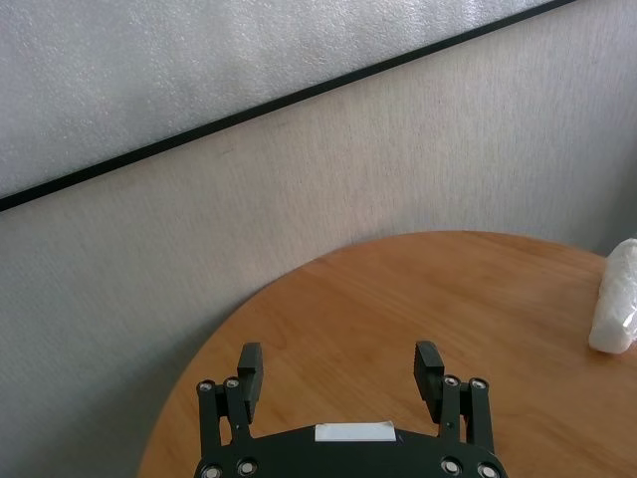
Say the depth of the point at (241, 401).
a: 0.20 meters
b: 0.13 meters
c: 0.30 meters
Answer:
b: 0.13 meters
Next: the point at (119, 318) or the point at (191, 443), which is closer to the camera?
a: the point at (191, 443)
b: the point at (119, 318)
Answer:
a: the point at (191, 443)
Estimate depth: the point at (89, 248).
a: 0.98 meters
b: 0.20 meters
c: 0.45 meters
d: 2.15 meters
Answer:
c: 0.45 meters
what depth is the point at (287, 366) at
a: 2.00 meters
b: 0.94 meters
c: 0.45 meters
Answer:
c: 0.45 meters
Camera distance of the point at (540, 290)?
a: 0.08 meters
b: 0.45 meters
c: 0.15 meters
d: 0.26 meters
Answer:
b: 0.45 meters
Not the pixel distance, the real one: how far is the point at (429, 321) from the point at (540, 290)?
a: 0.25 meters
b: 0.14 meters
c: 0.45 meters
d: 0.07 meters
Answer:
b: 0.14 meters
Find the depth of the point at (429, 321).
a: 0.74 meters
b: 0.28 meters
c: 0.45 meters
Answer:
c: 0.45 meters
dist the point at (287, 366) to the point at (191, 443)?
a: 0.32 meters
b: 0.12 meters
c: 0.51 meters
d: 0.20 meters
Answer:
b: 0.12 meters
